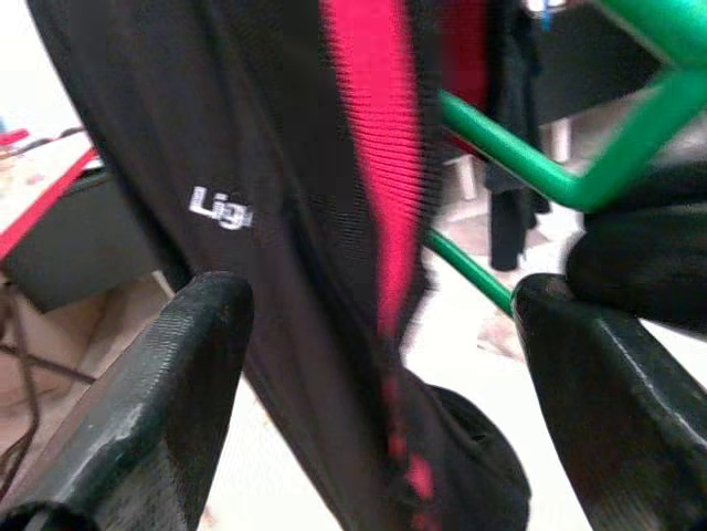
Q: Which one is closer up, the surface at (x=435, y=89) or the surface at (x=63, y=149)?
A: surface at (x=435, y=89)
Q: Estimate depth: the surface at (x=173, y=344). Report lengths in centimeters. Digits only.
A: 6.6
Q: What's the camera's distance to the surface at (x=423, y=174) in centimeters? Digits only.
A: 7.8
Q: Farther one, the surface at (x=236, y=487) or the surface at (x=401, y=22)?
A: surface at (x=236, y=487)
